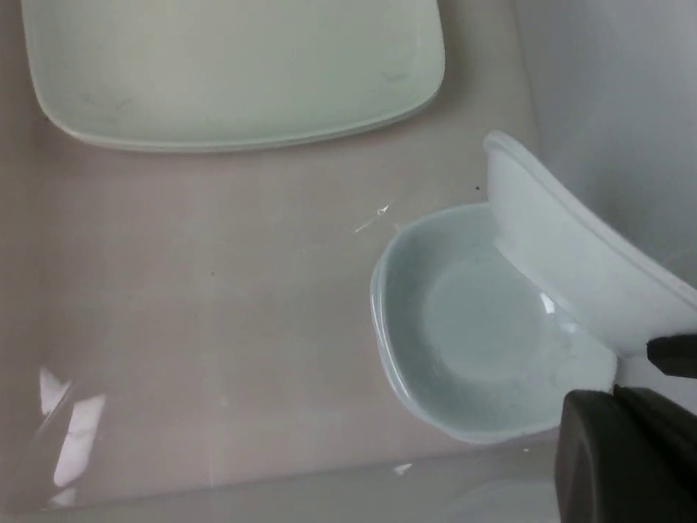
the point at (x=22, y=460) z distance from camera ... 34.3 cm
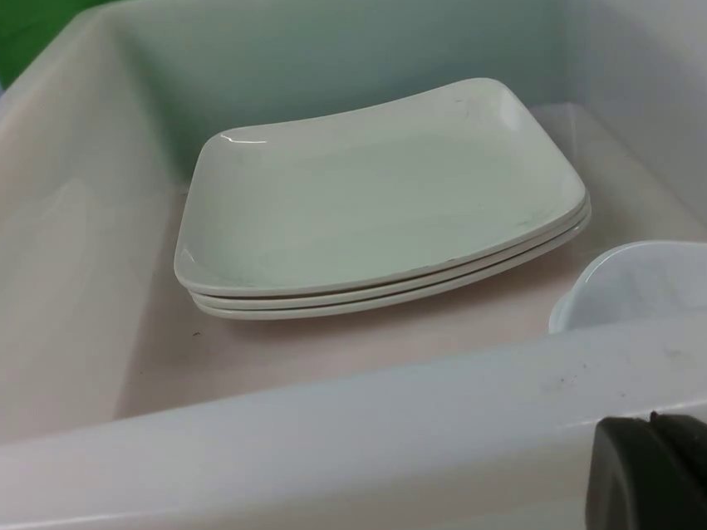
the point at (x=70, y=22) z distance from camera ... 53.0 cm
